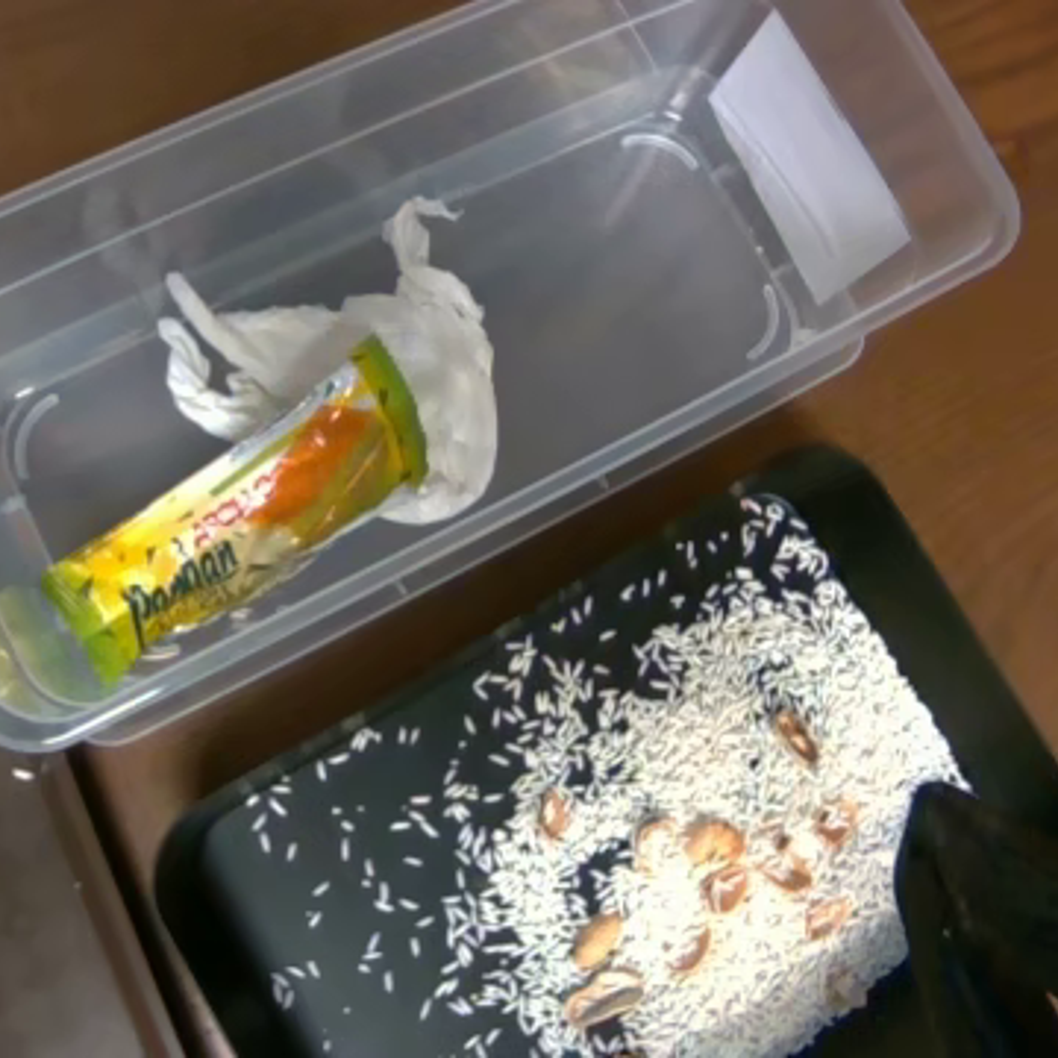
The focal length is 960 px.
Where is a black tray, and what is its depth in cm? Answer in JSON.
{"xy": [213, 880], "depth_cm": 31.6}
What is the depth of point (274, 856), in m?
0.319
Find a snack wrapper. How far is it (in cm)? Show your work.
Position in the image: (224, 530)
Endpoints: (206, 465), (284, 575)
Size in the image = sqrt((284 - 206)**2 + (575 - 465)**2) = 135 px
Real size ~ 4.3 cm
Distance = focal length * real size / size in the image = 960 * 4.3 / 135 = 30.6 cm
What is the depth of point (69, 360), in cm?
33.5
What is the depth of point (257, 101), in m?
0.255
